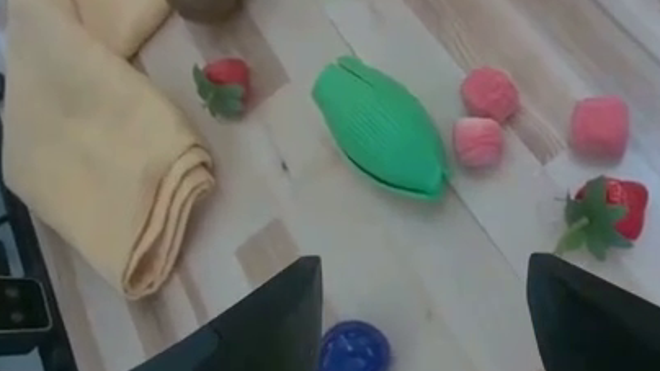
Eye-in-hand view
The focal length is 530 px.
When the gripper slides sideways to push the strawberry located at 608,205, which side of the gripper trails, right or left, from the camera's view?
Left.
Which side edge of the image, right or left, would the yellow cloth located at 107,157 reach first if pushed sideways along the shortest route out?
Left.
